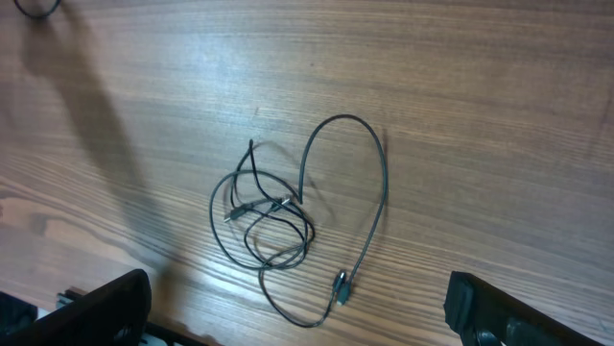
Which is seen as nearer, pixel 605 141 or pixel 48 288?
pixel 605 141

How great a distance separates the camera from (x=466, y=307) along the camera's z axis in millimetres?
87

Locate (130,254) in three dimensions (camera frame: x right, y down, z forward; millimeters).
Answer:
(-282, 133, 504)

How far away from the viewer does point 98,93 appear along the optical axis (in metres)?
0.50

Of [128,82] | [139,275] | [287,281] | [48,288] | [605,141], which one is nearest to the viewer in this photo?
[139,275]

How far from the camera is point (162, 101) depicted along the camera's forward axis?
0.46 metres

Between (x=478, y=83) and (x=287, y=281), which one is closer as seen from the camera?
(x=478, y=83)

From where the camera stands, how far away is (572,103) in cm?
31.5

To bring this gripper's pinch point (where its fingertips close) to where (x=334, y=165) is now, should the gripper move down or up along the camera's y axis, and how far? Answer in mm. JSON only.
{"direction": "up", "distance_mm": 43}

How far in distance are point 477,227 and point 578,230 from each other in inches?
3.71

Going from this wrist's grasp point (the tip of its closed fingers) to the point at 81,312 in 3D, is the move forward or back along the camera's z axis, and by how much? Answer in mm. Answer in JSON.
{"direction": "back", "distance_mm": 29}

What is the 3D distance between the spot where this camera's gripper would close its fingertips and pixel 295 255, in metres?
0.33

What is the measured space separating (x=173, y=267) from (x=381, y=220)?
0.33m

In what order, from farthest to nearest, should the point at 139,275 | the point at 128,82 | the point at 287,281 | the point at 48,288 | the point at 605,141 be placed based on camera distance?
the point at 48,288, the point at 128,82, the point at 287,281, the point at 605,141, the point at 139,275

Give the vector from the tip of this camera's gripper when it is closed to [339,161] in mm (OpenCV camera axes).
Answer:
(44, -48, 296)

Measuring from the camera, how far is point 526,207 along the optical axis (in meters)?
0.33

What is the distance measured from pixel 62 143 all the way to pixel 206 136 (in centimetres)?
29.0

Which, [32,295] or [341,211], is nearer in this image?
[341,211]

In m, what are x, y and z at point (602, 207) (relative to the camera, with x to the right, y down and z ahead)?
(0.303, 0.035, 0.314)

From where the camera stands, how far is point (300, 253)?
0.41 m

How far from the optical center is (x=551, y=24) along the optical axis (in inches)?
12.44

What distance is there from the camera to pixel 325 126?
393mm

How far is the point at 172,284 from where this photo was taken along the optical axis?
0.48 meters

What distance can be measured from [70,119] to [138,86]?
0.508ft

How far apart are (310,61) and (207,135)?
17.8 cm

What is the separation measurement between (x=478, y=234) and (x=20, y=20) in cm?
79.4

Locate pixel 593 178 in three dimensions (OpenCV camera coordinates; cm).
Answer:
(29.5, 0.6, 31.4)
